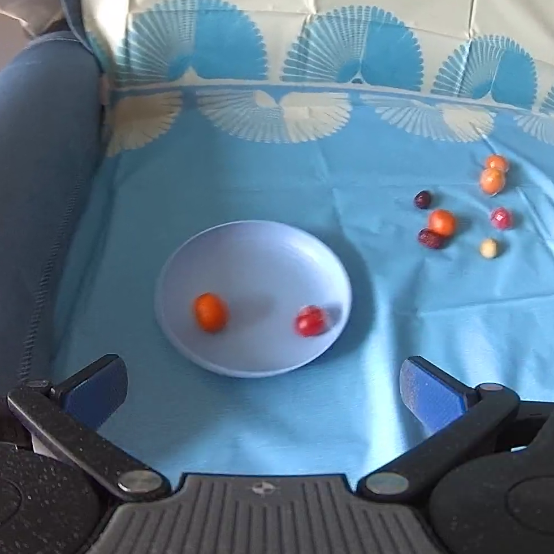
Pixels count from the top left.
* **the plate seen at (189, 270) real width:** 0.19 meters
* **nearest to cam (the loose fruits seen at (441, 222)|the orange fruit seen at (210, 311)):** the orange fruit
